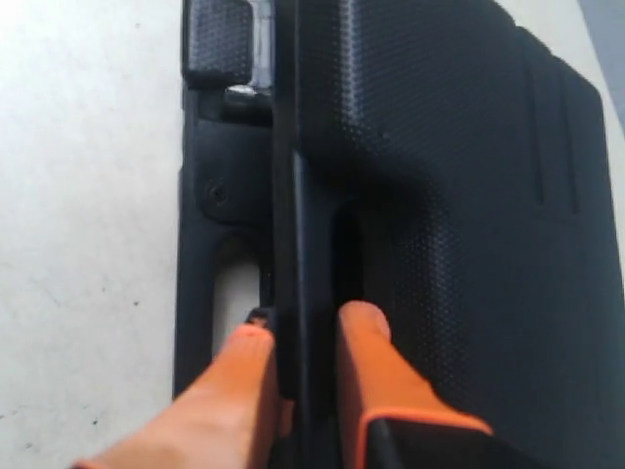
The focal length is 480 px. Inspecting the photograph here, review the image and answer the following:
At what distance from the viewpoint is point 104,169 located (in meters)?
0.212

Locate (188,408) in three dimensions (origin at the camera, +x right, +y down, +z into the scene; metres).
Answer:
(-0.018, 0.028, 0.070)

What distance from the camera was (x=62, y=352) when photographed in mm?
195

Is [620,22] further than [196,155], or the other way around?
[620,22]

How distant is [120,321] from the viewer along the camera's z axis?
204 millimetres

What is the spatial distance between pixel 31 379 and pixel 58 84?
0.122 metres

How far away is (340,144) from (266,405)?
0.190 ft

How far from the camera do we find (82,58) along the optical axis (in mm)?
216

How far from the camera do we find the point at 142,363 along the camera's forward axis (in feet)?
0.673

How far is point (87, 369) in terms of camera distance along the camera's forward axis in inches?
7.76

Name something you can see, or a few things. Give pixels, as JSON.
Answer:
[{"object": "latch", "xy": [220, 40]}]

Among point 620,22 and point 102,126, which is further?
point 620,22

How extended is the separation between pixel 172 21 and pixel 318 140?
6.34 inches

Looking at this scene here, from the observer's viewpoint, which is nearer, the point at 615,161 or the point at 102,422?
the point at 102,422

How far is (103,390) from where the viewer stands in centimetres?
19.8

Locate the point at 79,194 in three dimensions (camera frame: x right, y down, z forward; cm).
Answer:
(-9.9, -0.9, 20.7)

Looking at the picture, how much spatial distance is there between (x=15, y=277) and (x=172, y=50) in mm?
122

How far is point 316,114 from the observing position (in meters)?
0.110
